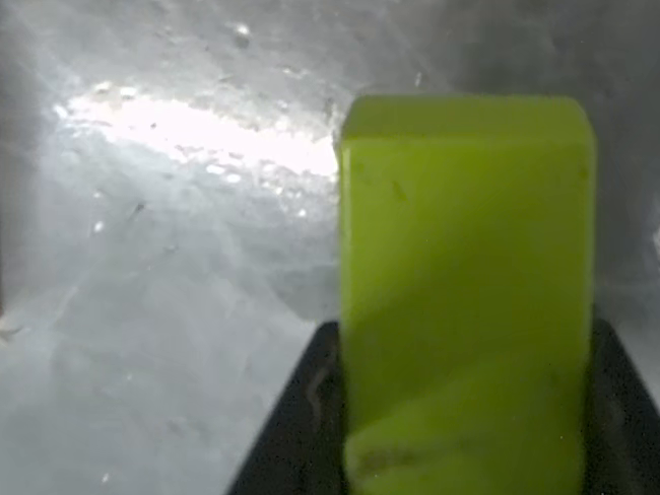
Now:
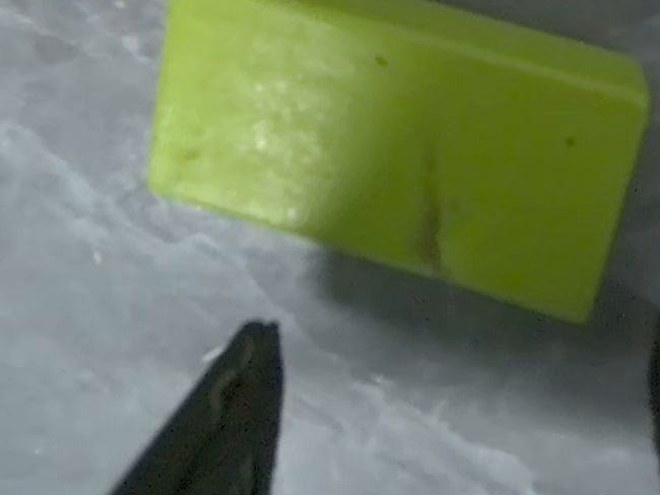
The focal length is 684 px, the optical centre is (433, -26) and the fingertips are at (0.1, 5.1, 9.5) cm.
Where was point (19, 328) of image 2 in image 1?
[127, 362]
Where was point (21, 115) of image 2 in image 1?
[199, 176]
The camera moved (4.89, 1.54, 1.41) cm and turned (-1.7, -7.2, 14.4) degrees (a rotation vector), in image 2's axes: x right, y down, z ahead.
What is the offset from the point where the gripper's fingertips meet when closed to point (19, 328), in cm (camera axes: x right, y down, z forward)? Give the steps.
Match in image 1: (127, 362)
Lens distortion: small
Corrected for the turn = (127, 362) rotated by (1.7, 7.2, -14.4) degrees = (324, 372)
Shift in x = 324 - 19 = 305 px
Pixels from centre = 324 - 433 = -109 px
Depth = (focal length * move right - pixels from centre * move ahead) / shift = (684 * 4.89 - (-109) * 1.41) / 305 = (3344.76 - (-153.69)) / 305 = 3498.45 / 305 = 11.5 cm
Right of the camera: about -7.0 cm
Down from the camera: about 5.5 cm
From the fingertips = (right, down, depth) - fingertips = (-7.0, 5.5, 11.5) - (0.1, 5.1, 9.5) = (-7.1, 0.4, 2.0) cm
Is that point where the fingertips would close? no
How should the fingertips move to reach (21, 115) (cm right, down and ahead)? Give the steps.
Match in image 1: (199, 176)
Lens distortion: small
Corrected for the turn = (199, 176) rotated by (1.7, 7.2, -14.4) degrees = (344, 188)
Shift in x = 344 - 21 = 323 px
Pixels from centre = 344 - 433 = -89 px
Depth = (focal length * move right - pixels from centre * move ahead) / shift = (684 * 4.89 - (-89) * 1.41) / 323 = (3344.76 - (-125.49)) / 323 = 3470.25 / 323 = 10.7 cm
Right of the camera = (x - centre x) * depth / focal length = (21 - 433) * 10.7 / 684 = -6.4 cm
Down from the camera = (y - centre y) * depth / focal length = (115 - (-26)) * 10.7 / 684 = 2.2 cm
From the fingertips = (right, down, depth) - fingertips = (-6.4, 2.2, 10.7) - (0.1, 5.1, 9.5) = (-6.5, -2.9, 1.2) cm
Is that point where the fingertips would close? no
